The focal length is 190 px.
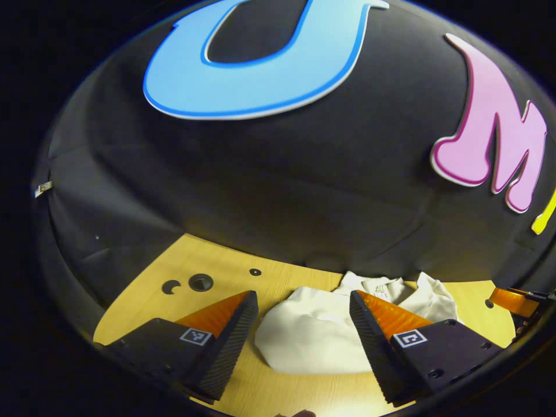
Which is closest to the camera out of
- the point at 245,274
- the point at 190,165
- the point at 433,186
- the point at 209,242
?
the point at 433,186

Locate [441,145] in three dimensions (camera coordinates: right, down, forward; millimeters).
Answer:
(172, -82, 131)

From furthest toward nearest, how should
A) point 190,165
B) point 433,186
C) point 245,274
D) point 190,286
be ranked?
point 245,274 > point 190,286 > point 190,165 > point 433,186

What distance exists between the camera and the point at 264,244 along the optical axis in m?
0.353

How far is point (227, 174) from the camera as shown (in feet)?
0.816

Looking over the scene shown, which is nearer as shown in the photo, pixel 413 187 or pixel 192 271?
pixel 413 187

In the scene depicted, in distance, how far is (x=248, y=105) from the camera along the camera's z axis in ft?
0.558

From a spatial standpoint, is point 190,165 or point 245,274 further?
point 245,274

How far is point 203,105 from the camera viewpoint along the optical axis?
0.580ft

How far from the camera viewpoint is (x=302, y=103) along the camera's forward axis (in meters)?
0.158

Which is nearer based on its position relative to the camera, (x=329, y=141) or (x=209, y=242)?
(x=329, y=141)

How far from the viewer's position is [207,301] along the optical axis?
29.3cm

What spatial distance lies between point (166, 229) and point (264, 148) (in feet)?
1.213

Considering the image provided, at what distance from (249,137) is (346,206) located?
0.159 m

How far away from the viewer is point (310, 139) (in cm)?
18.8

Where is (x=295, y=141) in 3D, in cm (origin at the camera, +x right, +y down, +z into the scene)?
(1.7, -8.5, 19.3)

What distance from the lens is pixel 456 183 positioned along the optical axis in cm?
15.7

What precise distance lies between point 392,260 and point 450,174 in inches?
8.88

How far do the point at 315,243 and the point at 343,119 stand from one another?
0.226m

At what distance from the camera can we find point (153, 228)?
1.332ft

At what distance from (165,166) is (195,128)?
0.351ft

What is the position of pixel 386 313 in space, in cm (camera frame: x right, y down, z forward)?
(6.5, 7.6, 8.4)

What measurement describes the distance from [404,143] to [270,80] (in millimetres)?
164
